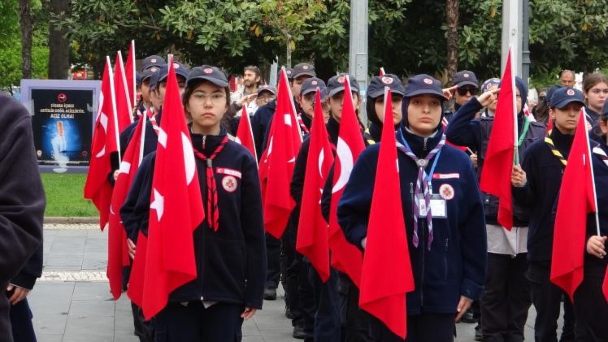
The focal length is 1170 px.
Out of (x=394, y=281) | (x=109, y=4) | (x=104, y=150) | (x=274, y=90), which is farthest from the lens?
(x=109, y=4)

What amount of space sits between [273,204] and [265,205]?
0.22ft

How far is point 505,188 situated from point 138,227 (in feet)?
8.51

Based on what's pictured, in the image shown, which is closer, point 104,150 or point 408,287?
point 408,287

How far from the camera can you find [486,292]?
8.41 metres

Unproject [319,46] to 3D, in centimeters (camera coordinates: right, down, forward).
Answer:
(28, -220, 2075)

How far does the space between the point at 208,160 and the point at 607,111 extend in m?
2.52

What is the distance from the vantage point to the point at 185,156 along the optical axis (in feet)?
18.8

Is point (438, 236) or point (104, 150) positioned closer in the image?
point (438, 236)

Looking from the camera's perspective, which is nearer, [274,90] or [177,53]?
[274,90]

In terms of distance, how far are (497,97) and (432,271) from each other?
3186 mm

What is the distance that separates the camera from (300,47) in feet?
70.2

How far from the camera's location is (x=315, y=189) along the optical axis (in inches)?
332

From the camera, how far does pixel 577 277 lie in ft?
22.7

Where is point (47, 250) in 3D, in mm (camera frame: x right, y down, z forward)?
(-3074, 952, 14008)

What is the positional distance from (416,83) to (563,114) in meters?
2.31

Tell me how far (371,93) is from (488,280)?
1.99 metres

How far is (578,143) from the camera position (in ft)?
23.3

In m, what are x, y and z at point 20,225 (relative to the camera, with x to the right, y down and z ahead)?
(-0.78, 0.15, 3.22)

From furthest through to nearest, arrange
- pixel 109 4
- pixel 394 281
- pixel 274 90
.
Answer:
pixel 109 4
pixel 274 90
pixel 394 281

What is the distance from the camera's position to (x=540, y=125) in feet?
28.7

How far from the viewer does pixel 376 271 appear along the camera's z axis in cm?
566

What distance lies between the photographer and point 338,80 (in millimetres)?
8164
